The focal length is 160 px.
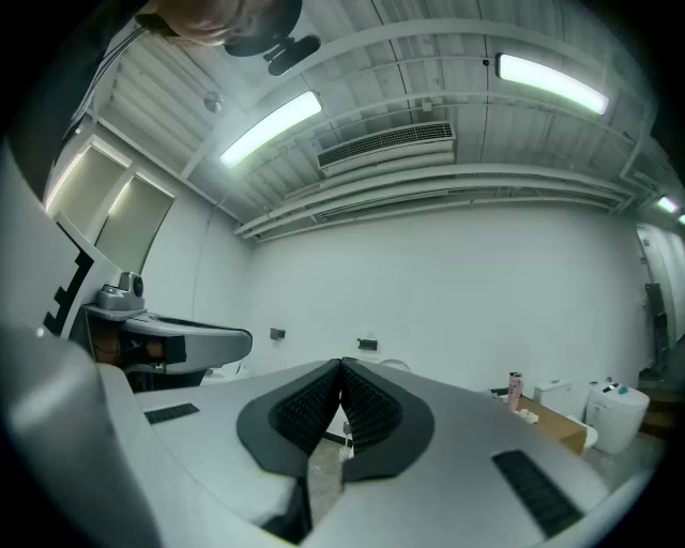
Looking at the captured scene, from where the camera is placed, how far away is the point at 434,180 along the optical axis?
4.317 ft

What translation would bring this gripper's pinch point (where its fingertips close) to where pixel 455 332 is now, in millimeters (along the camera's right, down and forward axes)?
(944, 407, 1041)

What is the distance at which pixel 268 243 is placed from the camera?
2.67 m

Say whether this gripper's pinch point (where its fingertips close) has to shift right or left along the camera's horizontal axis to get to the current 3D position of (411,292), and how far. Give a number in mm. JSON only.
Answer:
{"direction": "right", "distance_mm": 643}

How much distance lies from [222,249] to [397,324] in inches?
107.97

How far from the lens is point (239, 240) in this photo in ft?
8.38

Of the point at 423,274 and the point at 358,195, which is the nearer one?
the point at 423,274

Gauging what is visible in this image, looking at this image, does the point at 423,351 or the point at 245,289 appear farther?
the point at 245,289

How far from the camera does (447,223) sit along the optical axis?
4.891 feet

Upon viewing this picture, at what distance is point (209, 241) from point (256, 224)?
2.686 ft

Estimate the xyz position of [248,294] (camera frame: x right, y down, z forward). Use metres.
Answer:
(-1.542, 0.289, 2.411)

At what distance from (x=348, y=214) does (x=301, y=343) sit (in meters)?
1.67

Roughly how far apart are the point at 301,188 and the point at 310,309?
155.6 centimetres

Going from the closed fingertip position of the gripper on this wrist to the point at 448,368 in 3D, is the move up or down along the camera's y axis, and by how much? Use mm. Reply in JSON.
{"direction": "down", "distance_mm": 690}

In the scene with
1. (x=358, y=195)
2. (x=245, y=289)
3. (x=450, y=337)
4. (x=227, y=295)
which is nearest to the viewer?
(x=450, y=337)

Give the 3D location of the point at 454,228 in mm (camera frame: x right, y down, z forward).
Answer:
(1154, -507, 1442)

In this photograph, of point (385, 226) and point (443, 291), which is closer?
point (443, 291)

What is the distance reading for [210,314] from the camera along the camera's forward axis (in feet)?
6.40

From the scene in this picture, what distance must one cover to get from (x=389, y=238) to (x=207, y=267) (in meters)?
2.58

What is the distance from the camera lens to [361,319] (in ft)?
5.04

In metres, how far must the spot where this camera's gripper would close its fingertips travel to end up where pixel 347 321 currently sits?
1.53

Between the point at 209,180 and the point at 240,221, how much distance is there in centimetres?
80.4

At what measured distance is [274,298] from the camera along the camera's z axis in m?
2.13

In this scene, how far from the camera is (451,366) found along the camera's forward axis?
106.4 cm

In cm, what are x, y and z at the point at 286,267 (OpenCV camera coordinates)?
(-81.8, -14.7, 224.4)

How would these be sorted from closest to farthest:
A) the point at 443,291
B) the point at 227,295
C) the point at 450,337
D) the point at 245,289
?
the point at 450,337 < the point at 443,291 < the point at 227,295 < the point at 245,289

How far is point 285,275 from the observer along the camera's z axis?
2.19 metres
